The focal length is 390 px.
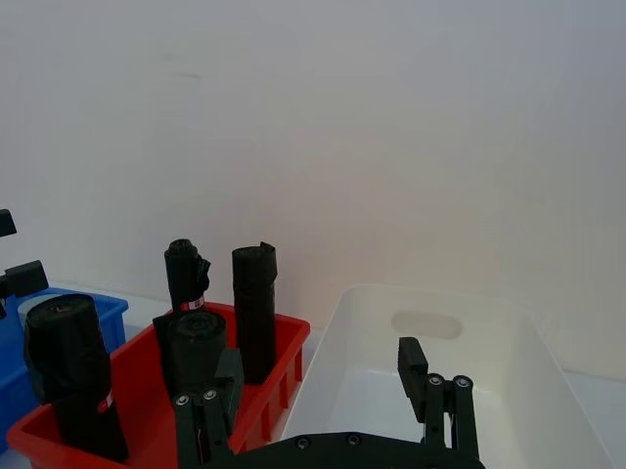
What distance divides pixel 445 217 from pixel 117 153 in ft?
1.586

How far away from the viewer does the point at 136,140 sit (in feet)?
1.861

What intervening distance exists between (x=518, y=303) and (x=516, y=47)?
0.973ft

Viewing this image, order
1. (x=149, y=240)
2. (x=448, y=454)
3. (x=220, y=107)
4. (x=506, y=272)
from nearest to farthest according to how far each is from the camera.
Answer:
(x=448, y=454) < (x=506, y=272) < (x=220, y=107) < (x=149, y=240)

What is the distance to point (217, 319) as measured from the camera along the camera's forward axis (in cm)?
28.2

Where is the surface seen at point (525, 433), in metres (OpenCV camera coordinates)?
(0.199, 0.184, 0.354)

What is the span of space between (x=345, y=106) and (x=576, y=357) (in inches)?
16.80

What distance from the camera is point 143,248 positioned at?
2.056 ft

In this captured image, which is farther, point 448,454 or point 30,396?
point 30,396

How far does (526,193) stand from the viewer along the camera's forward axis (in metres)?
0.435

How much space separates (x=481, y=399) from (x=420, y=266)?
169 millimetres

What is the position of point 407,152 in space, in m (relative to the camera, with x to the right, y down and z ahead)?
(0.116, -0.098, 0.461)

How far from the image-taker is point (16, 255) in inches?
28.30

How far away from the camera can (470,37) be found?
1.320 feet

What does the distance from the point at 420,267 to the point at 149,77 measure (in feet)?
1.479

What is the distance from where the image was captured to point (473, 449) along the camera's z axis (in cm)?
12.0

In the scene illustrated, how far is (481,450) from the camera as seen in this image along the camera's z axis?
372 millimetres

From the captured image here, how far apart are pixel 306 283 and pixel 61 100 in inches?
18.37

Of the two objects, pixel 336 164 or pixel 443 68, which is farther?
pixel 336 164

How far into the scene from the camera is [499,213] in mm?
451

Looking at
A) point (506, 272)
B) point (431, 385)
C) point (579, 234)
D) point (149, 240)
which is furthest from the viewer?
point (149, 240)

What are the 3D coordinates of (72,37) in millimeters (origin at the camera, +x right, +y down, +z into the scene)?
(-338, -281, 543)

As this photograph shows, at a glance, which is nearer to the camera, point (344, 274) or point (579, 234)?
point (579, 234)
